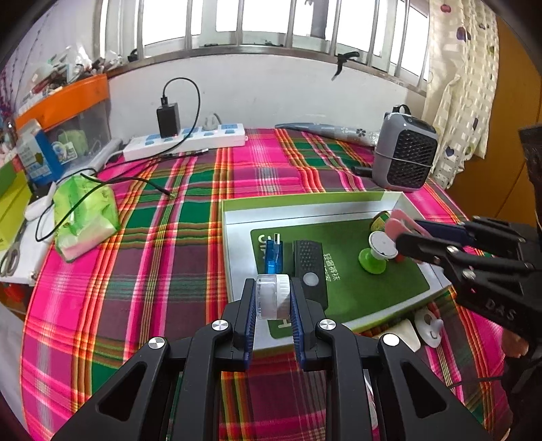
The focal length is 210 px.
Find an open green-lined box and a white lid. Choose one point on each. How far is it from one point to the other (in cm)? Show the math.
Open green-lined box: pixel (237, 217), depth: about 22.1 cm
White lid: pixel (283, 296), depth: about 10.9 cm
Gap in the image plane: about 6.6 cm
Depth gap = 22.1 - 10.9 = 11.2 cm
Total distance = sqrt(gap in the image plane^2 + depth gap^2) = sqrt(6.6^2 + 11.2^2) = 13.0 cm
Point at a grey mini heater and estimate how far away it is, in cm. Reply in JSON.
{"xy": [403, 153], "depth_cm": 25.4}
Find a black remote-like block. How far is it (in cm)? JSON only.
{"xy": [309, 268], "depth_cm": 16.7}
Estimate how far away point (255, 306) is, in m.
0.106
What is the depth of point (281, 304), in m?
0.109
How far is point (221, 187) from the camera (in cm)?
27.4
